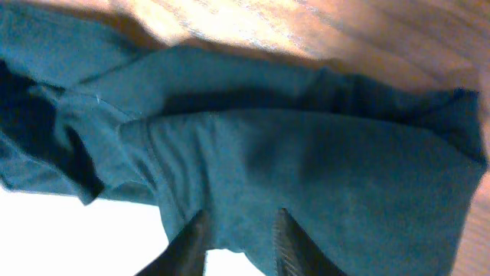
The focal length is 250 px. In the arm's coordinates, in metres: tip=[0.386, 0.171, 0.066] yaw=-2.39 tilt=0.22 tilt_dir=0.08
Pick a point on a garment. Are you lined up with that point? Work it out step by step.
Garment: at (187, 129)
Where the gripper would land: (257, 175)
Gap right in the picture ≈ -0.042 m
Gap up in the picture ≈ 0.024 m
Picture right, in the arm's axes = (cos(yaw), sin(yaw)) = (cos(-2.39), sin(-2.39)) = (-0.731, -0.683)
Picture up, in the arm's axes = (-sin(yaw), cos(yaw)) = (0.683, -0.731)
Move = gap right × picture right + gap up × picture up = -0.042 × (-0.731, -0.683) + 0.024 × (0.683, -0.731) = (0.047, 0.011) m
Goal = tip + move = (0.386, 0.171) + (0.047, 0.011) = (0.433, 0.182) m
Length of the move = √(0.047² + 0.011²) = 0.048 m
Lined up (within 0.02 m)? 0.048 ≥ 0.02, so no
